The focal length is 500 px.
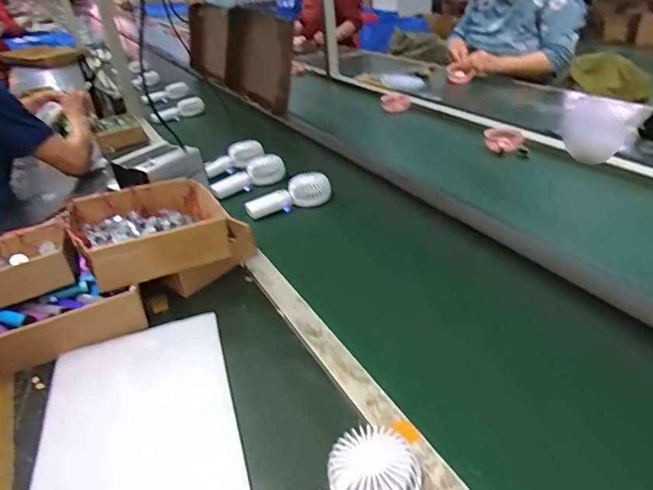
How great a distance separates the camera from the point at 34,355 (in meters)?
0.671

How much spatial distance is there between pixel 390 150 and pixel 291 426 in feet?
3.297

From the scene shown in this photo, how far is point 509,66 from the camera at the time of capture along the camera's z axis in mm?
1653

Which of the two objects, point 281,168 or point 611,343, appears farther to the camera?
point 281,168

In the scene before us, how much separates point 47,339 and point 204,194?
1.083 feet

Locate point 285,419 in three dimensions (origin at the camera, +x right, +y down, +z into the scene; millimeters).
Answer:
(-46, 198, 565)

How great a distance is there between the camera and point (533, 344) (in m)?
0.654

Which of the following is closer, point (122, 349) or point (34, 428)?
point (34, 428)

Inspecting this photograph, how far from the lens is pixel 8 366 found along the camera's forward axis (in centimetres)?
66.5

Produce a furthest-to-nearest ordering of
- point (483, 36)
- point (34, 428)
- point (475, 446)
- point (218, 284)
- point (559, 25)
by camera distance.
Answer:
point (483, 36) > point (559, 25) > point (218, 284) > point (475, 446) > point (34, 428)

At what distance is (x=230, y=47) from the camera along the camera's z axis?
1.727 meters

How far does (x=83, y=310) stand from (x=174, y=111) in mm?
1084

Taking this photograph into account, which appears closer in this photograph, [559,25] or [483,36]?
[559,25]

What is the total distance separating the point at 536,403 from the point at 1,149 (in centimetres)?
115.1

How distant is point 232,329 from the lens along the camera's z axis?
70.2 centimetres

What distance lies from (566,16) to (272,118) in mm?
998

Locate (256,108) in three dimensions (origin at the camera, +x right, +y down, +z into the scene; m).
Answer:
(-0.233, -0.450, 1.642)

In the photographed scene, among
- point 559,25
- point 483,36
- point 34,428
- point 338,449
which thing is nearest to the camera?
point 338,449

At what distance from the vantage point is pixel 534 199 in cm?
105.6

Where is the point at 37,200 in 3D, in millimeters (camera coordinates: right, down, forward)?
(-645, -98, 1101)

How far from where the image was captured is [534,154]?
44.03 inches

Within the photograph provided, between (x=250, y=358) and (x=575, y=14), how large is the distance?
1558 millimetres

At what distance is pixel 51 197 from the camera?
1.149m
